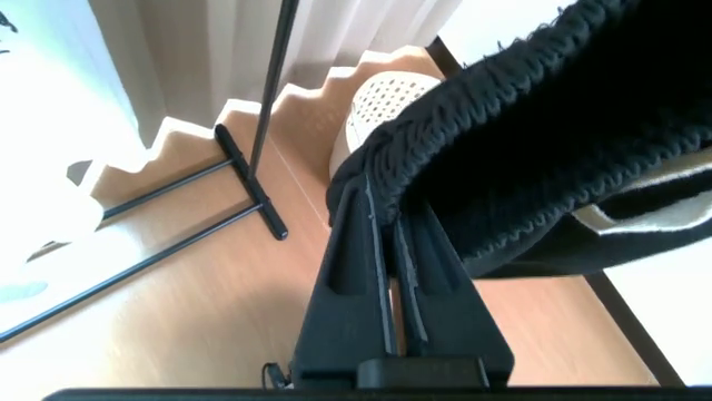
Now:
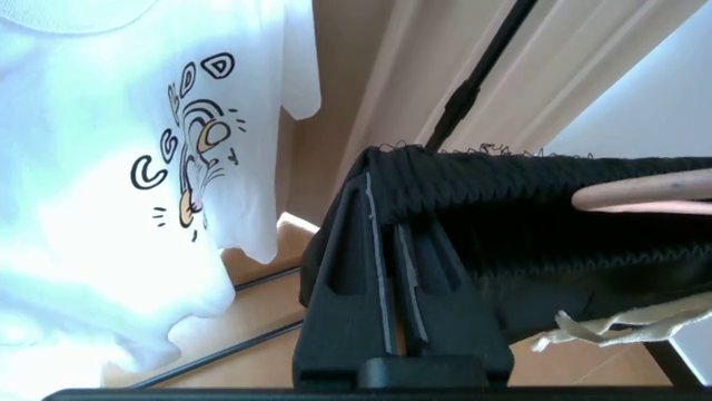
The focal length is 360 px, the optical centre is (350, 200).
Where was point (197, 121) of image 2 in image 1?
out of view
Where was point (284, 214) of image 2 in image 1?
[166, 119]
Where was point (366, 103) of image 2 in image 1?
out of view
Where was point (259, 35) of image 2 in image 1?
out of view
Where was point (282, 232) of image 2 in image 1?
[168, 141]
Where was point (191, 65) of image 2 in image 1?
out of view
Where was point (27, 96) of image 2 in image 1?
out of view
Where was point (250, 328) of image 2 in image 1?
[148, 246]
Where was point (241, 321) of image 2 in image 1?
[137, 239]
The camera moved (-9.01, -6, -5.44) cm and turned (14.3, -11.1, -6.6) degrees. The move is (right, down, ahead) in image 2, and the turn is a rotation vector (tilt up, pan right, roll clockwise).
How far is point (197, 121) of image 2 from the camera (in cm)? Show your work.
In image 1: out of view, so can't triangulate
Estimated depth: about 41.6 cm
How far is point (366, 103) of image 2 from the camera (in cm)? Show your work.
In image 1: out of view, so can't triangulate
Estimated depth: about 81.7 cm
